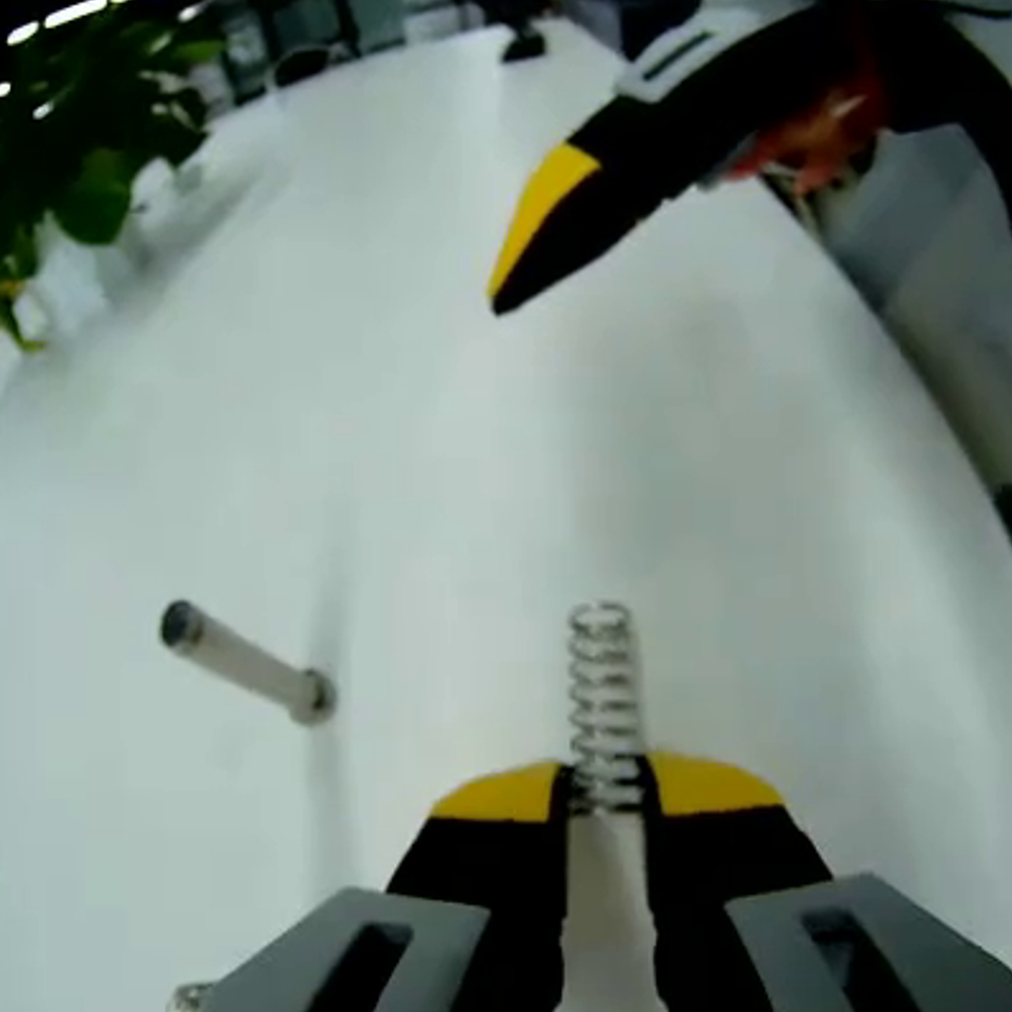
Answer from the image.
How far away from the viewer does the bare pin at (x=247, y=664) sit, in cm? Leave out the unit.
10.2

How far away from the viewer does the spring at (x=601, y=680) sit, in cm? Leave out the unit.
13.0

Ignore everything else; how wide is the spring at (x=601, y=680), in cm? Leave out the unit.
1.8

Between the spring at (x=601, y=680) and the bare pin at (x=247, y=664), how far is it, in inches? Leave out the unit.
3.4

